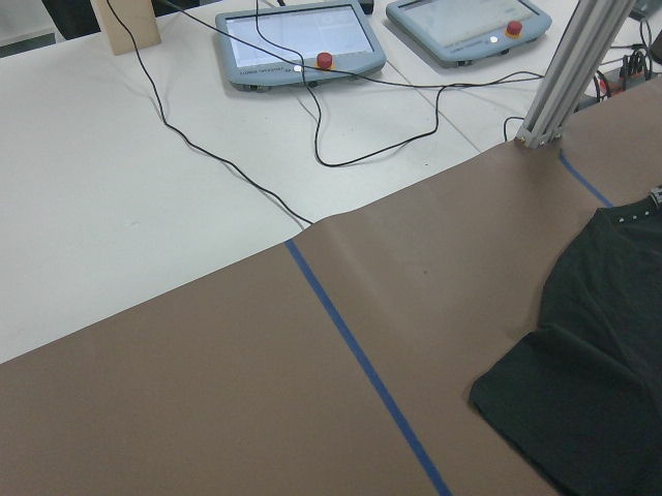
Between point (166, 149) and point (614, 256), the one closer to the camera is point (614, 256).
The distance of point (409, 150) from point (614, 256) is about 367 mm.
The 3D distance between point (166, 149) and point (325, 269) comes to 401 mm.
Of the two, point (409, 150) and point (325, 269), the one nearest the camera is point (325, 269).
The depth of point (121, 390) is 463 mm.
